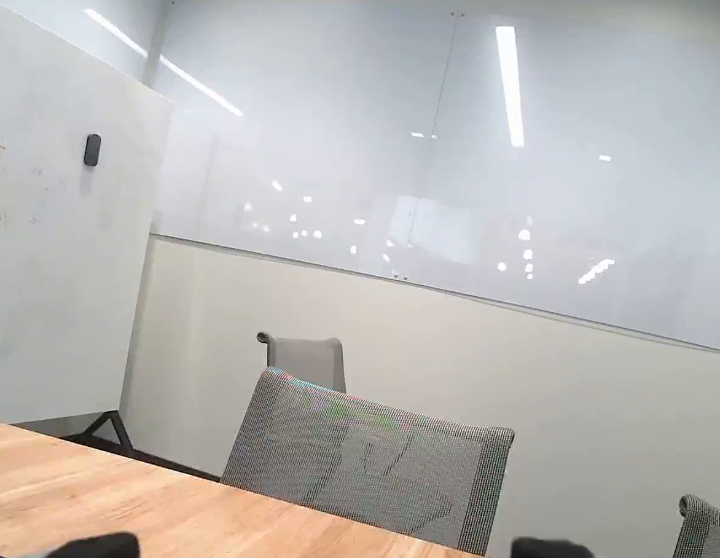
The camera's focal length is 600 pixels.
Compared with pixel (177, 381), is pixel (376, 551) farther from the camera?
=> No
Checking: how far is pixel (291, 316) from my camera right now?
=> 2.76 metres
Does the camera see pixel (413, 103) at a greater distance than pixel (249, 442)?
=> Yes
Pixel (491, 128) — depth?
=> 2.63 metres
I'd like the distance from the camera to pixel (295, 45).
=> 2.92 metres
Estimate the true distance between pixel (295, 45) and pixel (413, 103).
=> 0.66 metres
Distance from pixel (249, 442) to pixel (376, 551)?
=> 0.35 metres
